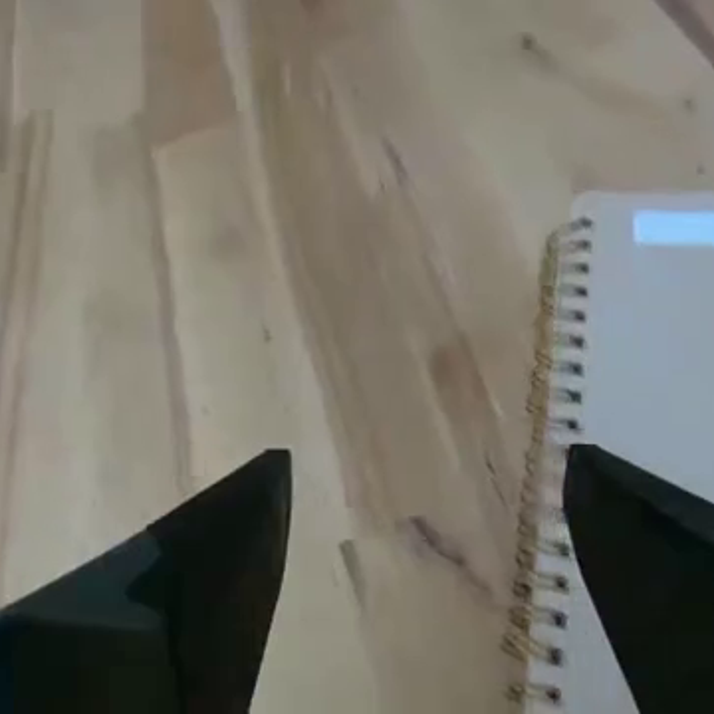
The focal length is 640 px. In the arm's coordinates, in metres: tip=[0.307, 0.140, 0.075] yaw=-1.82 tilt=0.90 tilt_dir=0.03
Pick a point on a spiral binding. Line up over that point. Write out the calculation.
Spiral binding: at (536, 621)
Spot straight below the gripper: (505, 560)
Gap right in the picture: about 0.007 m
Gap up in the picture: about -0.017 m
Picture right, in the arm's axes = (cos(yaw), sin(yaw)) = (cos(-1.82), sin(-1.82)) = (-0.247, -0.969)
Picture up, in the arm's axes = (-sin(yaw), cos(yaw)) = (0.969, -0.247)
Move = gap right * picture right + gap up * picture up = 0.007 * (-0.247, -0.969) + (-0.017) * (0.969, -0.247) = (-0.018, -0.003) m
Goal = tip + move = (0.307, 0.140) + (-0.018, -0.003) = (0.289, 0.137) m
Length of the move = sqrt((-0.018)^2 + (-0.003)^2) = 0.018 m
Lined up before the move (within 0.02 m)? 0.018 < 0.02, so yes
